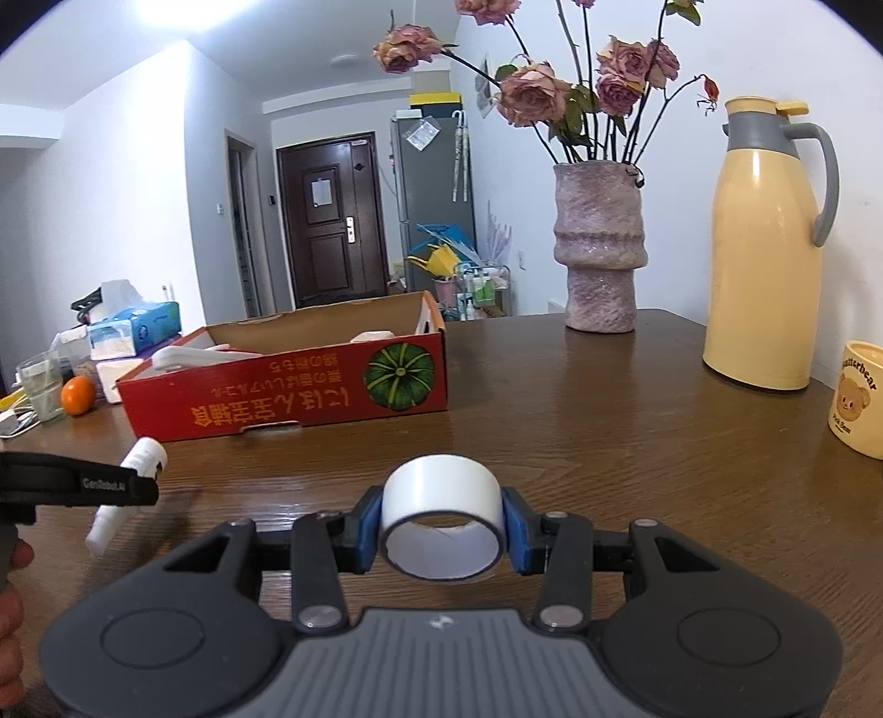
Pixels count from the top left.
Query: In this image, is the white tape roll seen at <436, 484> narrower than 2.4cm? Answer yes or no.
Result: No
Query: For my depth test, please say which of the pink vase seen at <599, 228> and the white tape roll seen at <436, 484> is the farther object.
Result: The pink vase
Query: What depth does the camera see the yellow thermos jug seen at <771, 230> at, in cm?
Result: About 27.7cm
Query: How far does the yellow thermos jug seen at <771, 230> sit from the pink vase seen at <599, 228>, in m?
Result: About 0.236m
